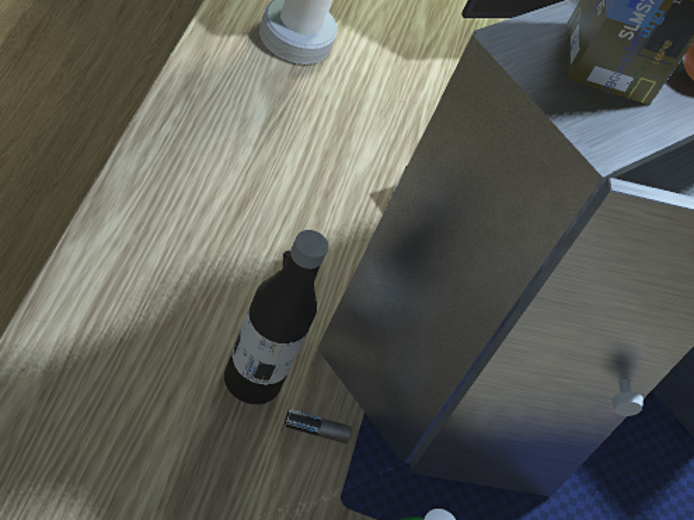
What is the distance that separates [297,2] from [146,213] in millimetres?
347

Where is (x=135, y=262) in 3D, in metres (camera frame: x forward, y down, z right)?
(1.258, 0.003, -0.223)

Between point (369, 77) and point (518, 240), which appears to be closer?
point (518, 240)

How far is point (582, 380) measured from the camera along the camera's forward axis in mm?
1049

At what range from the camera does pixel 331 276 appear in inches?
52.03

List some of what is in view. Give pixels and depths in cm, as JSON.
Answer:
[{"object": "bottle", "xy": [276, 324], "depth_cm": 108.8}, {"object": "battery", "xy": [317, 426], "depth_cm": 118.2}]

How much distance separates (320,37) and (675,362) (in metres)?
0.68

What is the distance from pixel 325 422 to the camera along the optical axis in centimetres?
118.6

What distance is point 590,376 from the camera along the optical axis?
3.424ft

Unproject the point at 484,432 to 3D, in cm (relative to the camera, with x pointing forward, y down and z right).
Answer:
(112.6, 16.4, 13.0)

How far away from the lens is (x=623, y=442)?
129.7 cm

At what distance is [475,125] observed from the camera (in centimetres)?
94.3

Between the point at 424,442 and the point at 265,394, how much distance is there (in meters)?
0.16

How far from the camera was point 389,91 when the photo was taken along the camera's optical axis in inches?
60.18

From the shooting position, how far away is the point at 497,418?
1.10m

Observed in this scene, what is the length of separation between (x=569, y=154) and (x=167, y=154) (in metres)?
0.61
